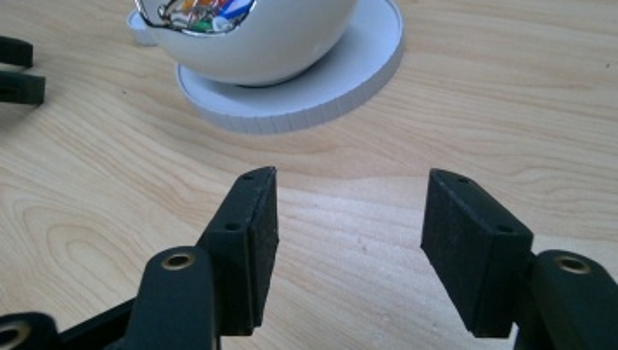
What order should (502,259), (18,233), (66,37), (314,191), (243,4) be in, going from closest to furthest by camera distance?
(502,259) → (243,4) → (314,191) → (18,233) → (66,37)

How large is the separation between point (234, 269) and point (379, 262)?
11.1cm

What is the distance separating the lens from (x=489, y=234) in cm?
7.2

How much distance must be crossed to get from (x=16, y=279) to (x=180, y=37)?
16.2 cm

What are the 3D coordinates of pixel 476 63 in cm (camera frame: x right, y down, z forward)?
(10.9, -7.2, 24.1)

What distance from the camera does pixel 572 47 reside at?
9.19 inches

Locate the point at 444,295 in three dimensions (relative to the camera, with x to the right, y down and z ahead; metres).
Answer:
(0.058, 0.052, 0.159)

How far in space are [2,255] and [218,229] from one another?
223mm

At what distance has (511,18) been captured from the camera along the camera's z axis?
26.3 cm

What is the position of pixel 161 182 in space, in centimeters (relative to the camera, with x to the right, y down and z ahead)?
(-9.0, 0.5, 23.3)

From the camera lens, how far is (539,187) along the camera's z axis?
179 mm

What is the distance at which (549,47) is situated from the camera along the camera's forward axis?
0.238m

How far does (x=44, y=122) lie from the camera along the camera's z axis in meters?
0.300

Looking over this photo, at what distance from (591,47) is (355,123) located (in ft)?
0.512

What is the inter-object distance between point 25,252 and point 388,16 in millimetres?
277

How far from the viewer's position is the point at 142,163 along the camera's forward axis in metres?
0.247

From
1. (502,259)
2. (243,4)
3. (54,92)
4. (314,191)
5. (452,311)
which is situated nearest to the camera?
(502,259)

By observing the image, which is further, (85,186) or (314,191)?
(85,186)

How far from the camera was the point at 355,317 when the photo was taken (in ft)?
0.527

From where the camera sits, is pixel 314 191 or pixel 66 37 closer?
pixel 314 191

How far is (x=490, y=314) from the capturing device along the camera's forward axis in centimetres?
7.7

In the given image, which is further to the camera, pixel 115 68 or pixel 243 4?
pixel 115 68

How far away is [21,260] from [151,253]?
3.26 inches
